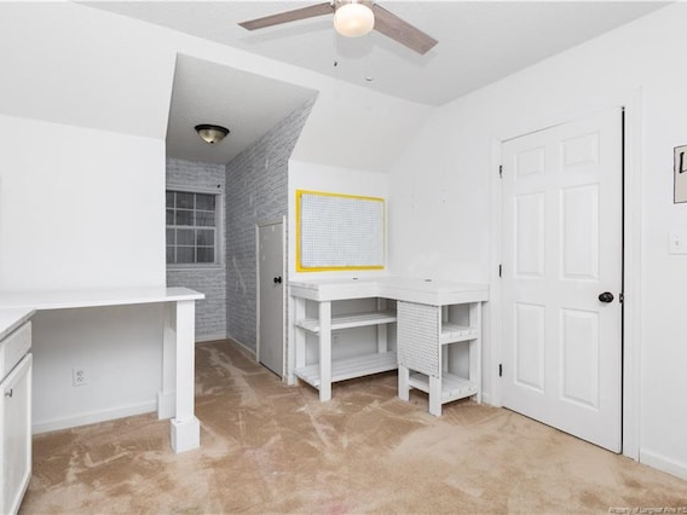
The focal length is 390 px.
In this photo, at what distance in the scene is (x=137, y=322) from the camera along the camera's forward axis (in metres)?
2.99

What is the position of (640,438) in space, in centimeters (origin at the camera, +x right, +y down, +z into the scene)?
(172, 104, 222)

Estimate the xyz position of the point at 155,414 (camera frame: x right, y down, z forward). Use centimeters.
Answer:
(-141, 118, 298)

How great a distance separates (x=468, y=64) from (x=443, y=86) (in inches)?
14.8

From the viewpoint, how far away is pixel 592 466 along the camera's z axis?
7.15 feet

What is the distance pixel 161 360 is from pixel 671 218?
349cm

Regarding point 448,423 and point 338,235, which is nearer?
point 448,423

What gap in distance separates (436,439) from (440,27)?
2.57 m

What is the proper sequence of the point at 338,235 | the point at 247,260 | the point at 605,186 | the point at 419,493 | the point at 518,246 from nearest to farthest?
the point at 419,493 < the point at 605,186 < the point at 518,246 < the point at 338,235 < the point at 247,260

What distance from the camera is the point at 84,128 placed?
2804mm

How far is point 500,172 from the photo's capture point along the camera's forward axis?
3.02 meters

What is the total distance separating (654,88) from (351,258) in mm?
2664

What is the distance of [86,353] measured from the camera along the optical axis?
2829mm

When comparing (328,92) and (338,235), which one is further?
(338,235)

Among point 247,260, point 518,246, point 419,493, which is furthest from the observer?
point 247,260

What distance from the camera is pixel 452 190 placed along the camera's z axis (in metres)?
3.40

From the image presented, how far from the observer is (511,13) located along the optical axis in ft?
7.31

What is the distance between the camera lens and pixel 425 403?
313 centimetres

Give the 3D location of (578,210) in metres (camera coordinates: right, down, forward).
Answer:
(1.53, -0.30, 2.52)

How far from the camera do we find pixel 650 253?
2182 mm

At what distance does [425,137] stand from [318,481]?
298cm

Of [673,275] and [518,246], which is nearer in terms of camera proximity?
[673,275]

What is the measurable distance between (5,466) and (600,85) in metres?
3.58
